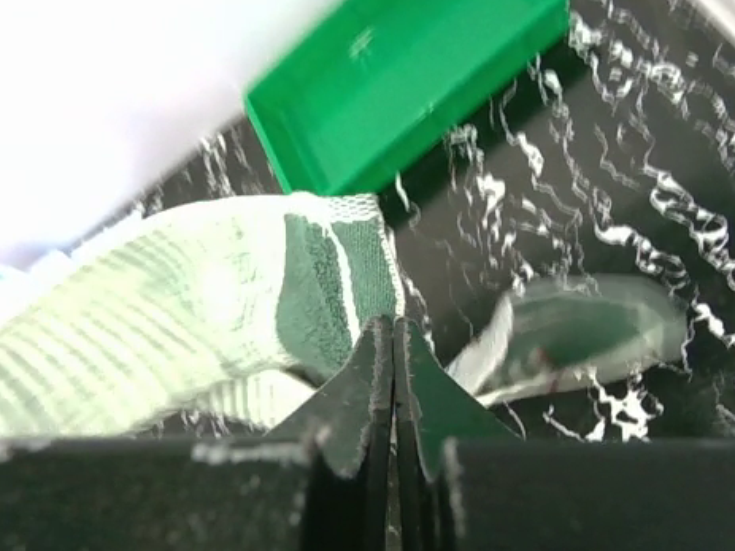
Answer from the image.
The distance between the lens and point x=581, y=400 is 51.7 centimeters.
The distance between the lens and point x=59, y=134 is 85.2 centimeters.
The distance between the lens and point x=421, y=118 is 64.0 centimeters.
